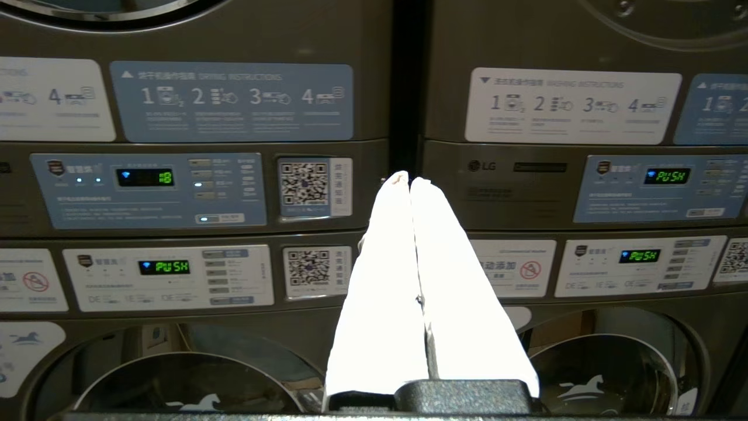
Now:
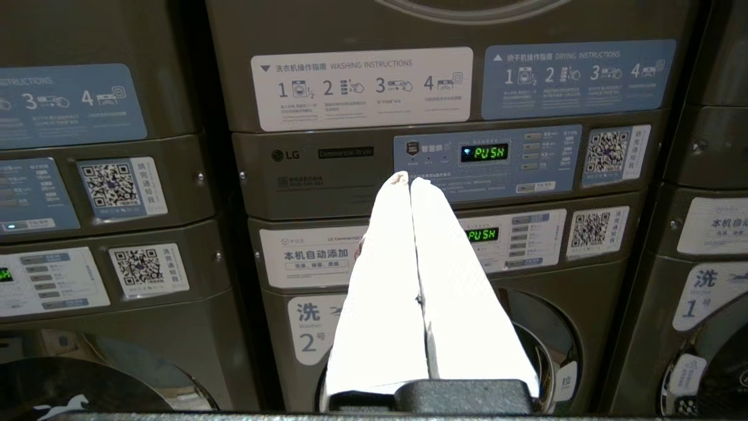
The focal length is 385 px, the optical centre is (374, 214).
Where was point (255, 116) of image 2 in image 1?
[462, 125]
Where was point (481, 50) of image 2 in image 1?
[689, 77]
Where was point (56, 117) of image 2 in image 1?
[275, 113]
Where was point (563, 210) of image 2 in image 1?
[724, 237]
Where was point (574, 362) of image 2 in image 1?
[695, 389]
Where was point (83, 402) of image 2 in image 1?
[214, 402]
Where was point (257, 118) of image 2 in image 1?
[463, 128]
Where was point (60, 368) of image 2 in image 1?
[202, 365]
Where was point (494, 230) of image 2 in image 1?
[656, 252]
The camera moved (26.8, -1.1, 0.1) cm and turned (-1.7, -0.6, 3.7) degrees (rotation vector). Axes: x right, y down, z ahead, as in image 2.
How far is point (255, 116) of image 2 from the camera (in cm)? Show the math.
Same point in image 1: (462, 125)
Lens distortion: small
With the camera's turn undone = (462, 125) rotated by (1.7, 0.6, -3.7) degrees = (461, 107)
Shift in x = 461 - 255 = 206 px
Pixels from centre = 461 - 374 = 87 px
Depth = (focal length × move right - pixels from centre × move ahead) / shift = (385 × 26.8 - 87 × 0.1) / 206 = (10318 - 8.7) / 206 = 10309.3 / 206 = 50.0 cm
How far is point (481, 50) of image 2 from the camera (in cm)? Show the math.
Same point in image 1: (689, 77)
Lens distortion: small
With the camera's turn undone = (689, 77) rotated by (1.7, 0.6, -3.7) degrees = (690, 42)
Shift in x = 690 - 481 = 209 px
Pixels from centre = 690 - 374 = 316 px
Depth = (focal length × move right - pixels from centre × move ahead) / shift = (385 × 26.8 - 316 × 0.1) / 209 = (10318 - 31.6) / 209 = 10286.4 / 209 = 49.2 cm
